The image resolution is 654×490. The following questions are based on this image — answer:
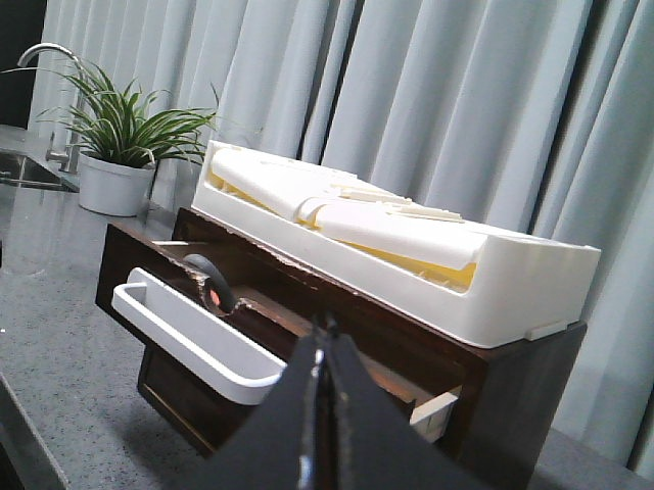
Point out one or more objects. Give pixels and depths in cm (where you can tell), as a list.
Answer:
- white handle bar (194, 341)
- white tray (409, 245): 35.3 cm
- drawer (237, 377)
- scissors (213, 289): 36.7 cm

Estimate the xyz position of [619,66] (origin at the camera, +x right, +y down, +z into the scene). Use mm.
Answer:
(406, -236, 709)

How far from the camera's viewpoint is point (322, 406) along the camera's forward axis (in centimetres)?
9.7

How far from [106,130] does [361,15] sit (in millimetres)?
687

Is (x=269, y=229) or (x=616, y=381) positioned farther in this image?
(x=616, y=381)

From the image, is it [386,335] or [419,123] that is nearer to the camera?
[386,335]

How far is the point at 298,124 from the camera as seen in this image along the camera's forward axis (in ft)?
4.02

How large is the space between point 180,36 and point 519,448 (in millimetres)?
1570

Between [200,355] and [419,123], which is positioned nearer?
[200,355]

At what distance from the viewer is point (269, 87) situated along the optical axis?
53.09 inches

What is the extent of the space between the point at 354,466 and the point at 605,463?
2.503 ft

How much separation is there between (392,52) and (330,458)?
1.04 meters

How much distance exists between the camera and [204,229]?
486 millimetres

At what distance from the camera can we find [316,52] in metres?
1.20

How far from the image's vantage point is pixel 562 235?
0.76 meters

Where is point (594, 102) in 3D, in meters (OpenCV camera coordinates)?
(0.386, -0.194, 0.741)

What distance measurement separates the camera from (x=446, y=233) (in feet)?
1.12

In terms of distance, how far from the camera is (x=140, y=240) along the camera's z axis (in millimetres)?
409
